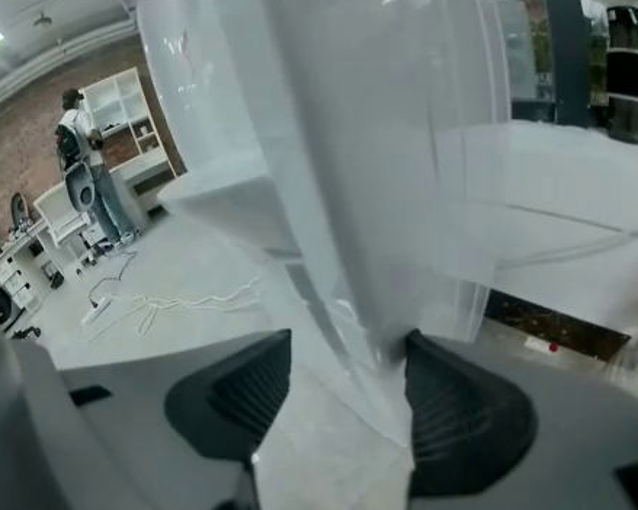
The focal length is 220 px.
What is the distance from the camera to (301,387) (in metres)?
0.456

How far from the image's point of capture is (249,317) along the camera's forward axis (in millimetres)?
684

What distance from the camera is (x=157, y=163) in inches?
83.78

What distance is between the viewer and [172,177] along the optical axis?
2.589 m

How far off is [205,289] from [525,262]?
102.4 cm

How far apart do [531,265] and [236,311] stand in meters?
0.797

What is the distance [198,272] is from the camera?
1.011m

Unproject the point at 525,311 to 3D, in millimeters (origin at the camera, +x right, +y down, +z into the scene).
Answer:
(402, 128, 321)

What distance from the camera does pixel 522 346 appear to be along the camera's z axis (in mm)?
328

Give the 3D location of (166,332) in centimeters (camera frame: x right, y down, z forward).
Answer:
(-56.4, 29.3, 73.3)

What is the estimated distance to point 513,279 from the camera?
1.028 feet

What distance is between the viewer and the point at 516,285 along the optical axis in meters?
0.312

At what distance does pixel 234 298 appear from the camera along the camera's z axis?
30.68 inches

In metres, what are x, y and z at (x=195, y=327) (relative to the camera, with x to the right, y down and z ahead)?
(-0.427, 0.255, 0.714)
